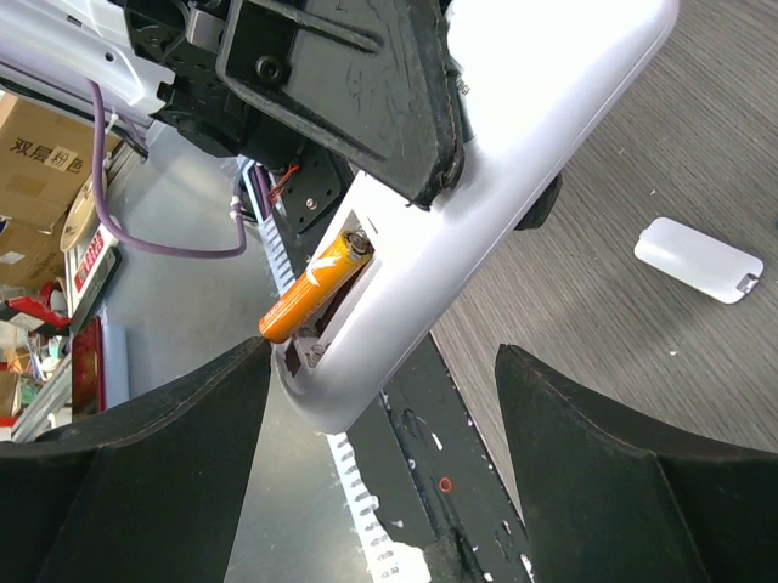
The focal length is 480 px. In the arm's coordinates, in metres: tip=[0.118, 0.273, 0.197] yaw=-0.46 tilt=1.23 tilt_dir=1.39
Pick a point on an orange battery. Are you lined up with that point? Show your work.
Orange battery: at (349, 252)
Going straight down, the gripper lands at: (381, 348)
Error right in the image ≈ 0.012 m, ignoring height (the point only appears left of the landing spot because of the viewpoint)
Error up in the image ≈ 0.021 m
Image right, in the arm's axes = (cos(yaw), sin(yaw)) = (cos(-0.46), sin(-0.46)) = (0.896, -0.444)
Image up, in the arm's axes = (-sin(yaw), cos(yaw)) = (0.444, 0.896)
Move = error right · image right + error up · image up = 0.012 · (0.896, -0.444) + 0.021 · (0.444, 0.896) = (0.020, 0.013) m
Goal = tip + move = (0.118, 0.273) + (0.020, 0.013) = (0.138, 0.286) m
Length of the move = √(0.020² + 0.013²) = 0.024 m
Lined up (within 0.02 m)? 0.024 ≥ 0.02, so no
